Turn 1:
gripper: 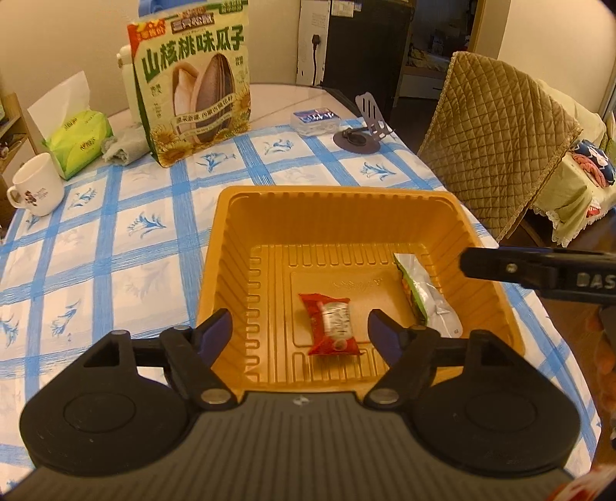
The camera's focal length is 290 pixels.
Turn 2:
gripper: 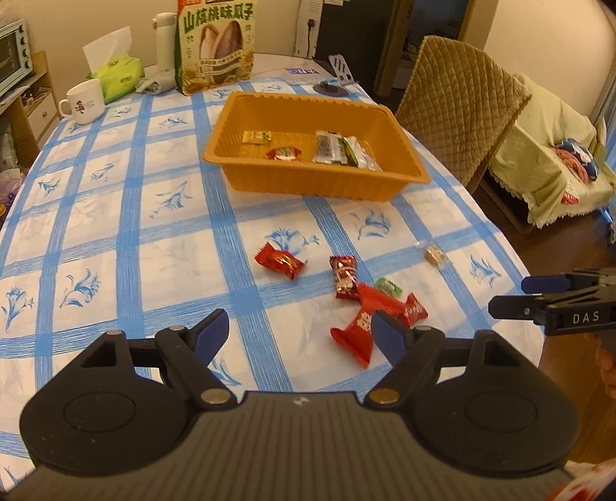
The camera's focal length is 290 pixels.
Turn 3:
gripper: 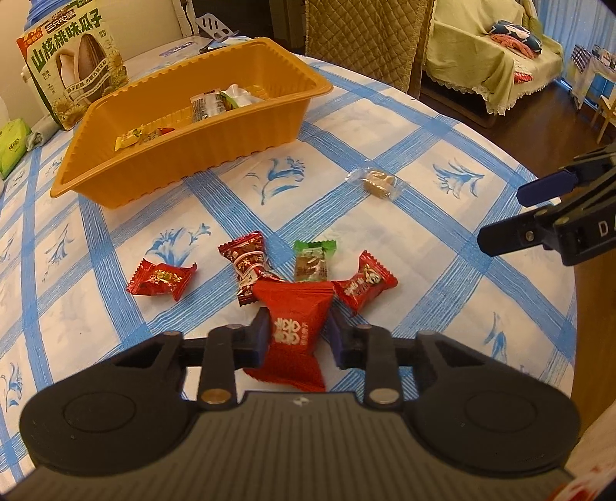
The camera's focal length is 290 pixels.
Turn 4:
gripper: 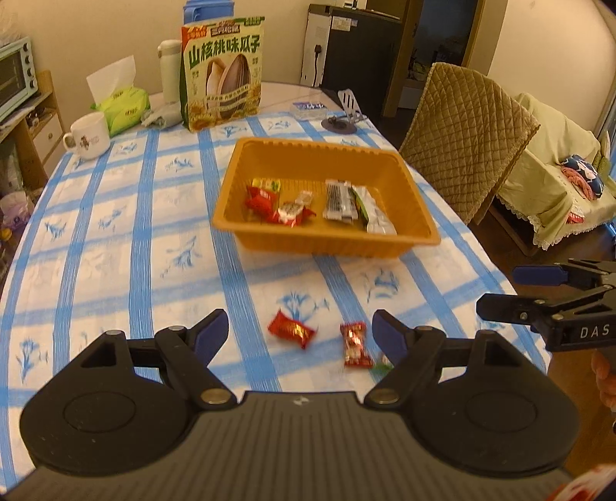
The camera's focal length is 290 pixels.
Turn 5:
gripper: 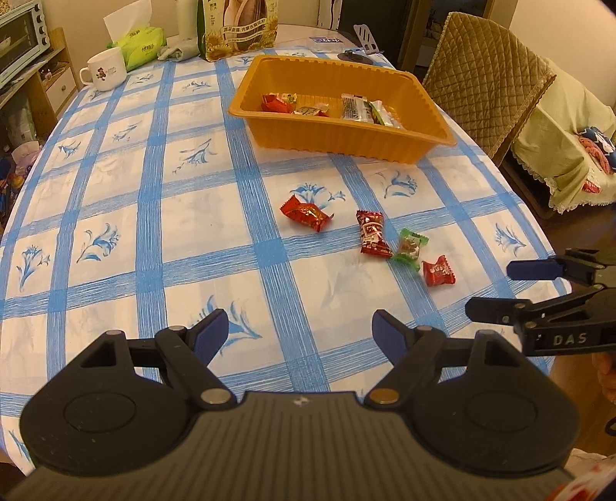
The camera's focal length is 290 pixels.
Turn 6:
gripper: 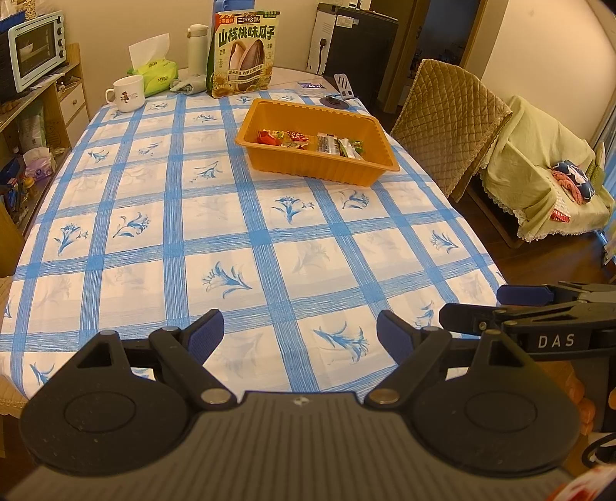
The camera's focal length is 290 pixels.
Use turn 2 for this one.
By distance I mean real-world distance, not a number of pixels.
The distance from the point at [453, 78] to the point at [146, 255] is 986 mm.
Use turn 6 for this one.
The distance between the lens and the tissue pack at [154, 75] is 647 mm.
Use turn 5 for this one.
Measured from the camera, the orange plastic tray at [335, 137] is 325 mm away.
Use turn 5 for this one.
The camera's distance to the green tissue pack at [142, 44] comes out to 496 mm.
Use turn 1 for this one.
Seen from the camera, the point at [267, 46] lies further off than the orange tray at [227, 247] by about 680 mm.
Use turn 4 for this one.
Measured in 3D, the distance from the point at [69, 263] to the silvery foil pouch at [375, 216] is 457 mm.
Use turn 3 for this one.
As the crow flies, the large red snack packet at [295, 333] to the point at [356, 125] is 237 mm.
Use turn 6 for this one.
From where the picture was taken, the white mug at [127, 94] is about 560 mm away.
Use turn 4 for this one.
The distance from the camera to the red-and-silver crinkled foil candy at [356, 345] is 281 mm.
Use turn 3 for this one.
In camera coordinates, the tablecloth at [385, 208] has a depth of 225 mm.
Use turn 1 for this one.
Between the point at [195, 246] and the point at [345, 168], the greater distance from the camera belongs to the point at [345, 168].
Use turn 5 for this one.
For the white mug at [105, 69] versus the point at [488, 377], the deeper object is the white mug at [105, 69].
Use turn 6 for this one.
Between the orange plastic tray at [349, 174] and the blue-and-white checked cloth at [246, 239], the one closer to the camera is the blue-and-white checked cloth.
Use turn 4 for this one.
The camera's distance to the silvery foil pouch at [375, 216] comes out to 404 mm.
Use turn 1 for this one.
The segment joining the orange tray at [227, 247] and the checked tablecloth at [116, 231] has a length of 199 mm.
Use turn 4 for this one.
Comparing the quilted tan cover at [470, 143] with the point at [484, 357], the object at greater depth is the quilted tan cover at [470, 143].
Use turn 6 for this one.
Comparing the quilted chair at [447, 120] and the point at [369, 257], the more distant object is the quilted chair at [447, 120].
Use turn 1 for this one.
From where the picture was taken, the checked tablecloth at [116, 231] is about 332 mm away.
